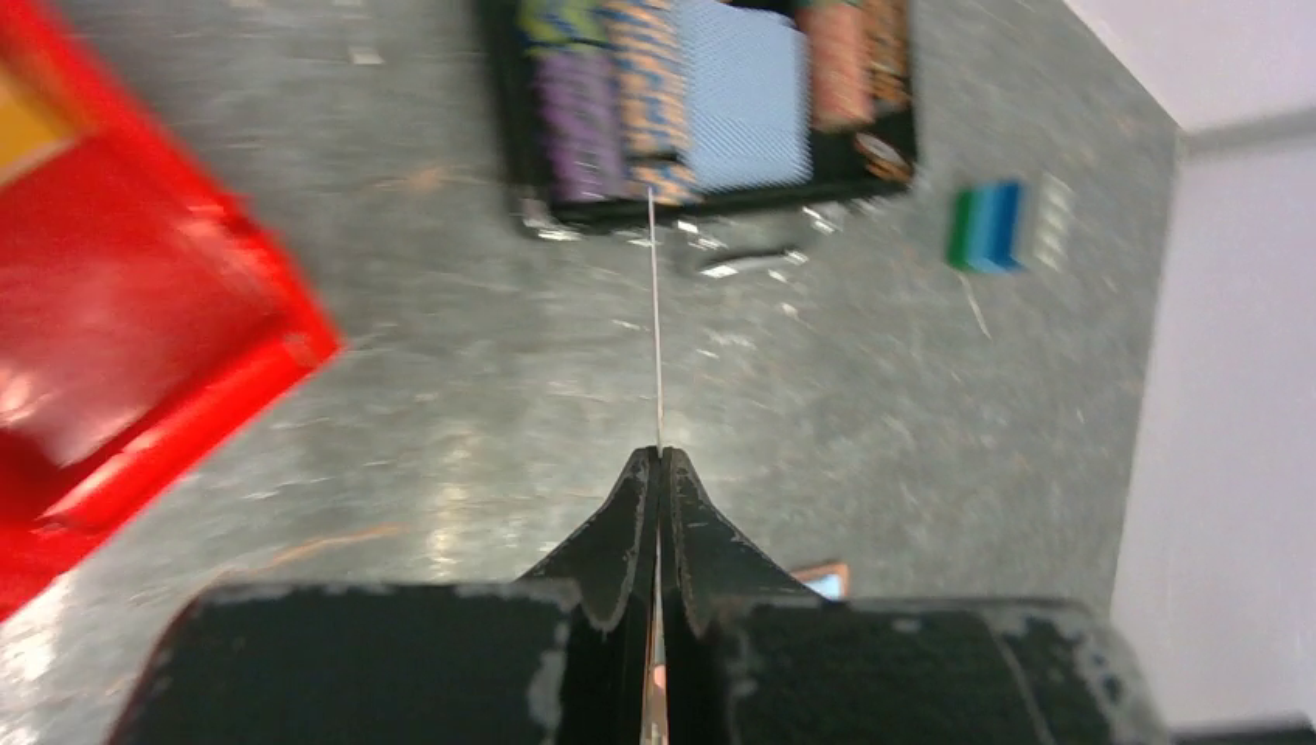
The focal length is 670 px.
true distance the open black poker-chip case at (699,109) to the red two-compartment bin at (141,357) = 0.284m
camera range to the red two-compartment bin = 0.260m
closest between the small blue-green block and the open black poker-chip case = the open black poker-chip case
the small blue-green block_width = 0.051m
